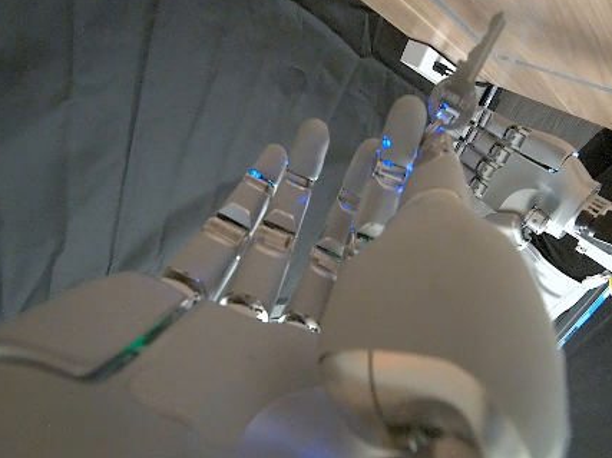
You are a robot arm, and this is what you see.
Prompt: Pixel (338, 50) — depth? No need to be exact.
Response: About 72 centimetres

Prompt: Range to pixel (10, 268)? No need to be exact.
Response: About 68 centimetres

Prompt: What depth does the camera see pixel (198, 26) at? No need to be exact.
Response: About 60 centimetres

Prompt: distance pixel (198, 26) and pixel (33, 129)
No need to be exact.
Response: About 30 centimetres

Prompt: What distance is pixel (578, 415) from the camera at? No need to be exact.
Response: About 126 centimetres

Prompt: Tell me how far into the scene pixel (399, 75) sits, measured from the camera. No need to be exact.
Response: About 83 centimetres

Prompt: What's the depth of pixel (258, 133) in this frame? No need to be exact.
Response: About 75 centimetres

